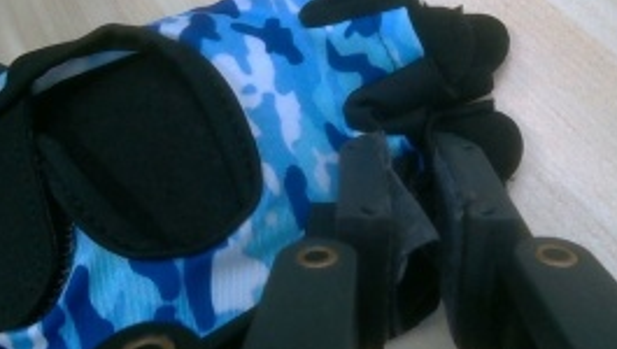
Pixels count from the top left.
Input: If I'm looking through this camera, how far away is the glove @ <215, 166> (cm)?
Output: 10.6 centimeters
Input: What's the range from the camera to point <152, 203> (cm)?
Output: 10.7 centimeters
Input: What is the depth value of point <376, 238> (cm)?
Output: 7.1 centimeters
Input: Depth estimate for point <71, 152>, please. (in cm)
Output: 11.2 centimeters
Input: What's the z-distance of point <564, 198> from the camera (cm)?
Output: 10.3 centimeters
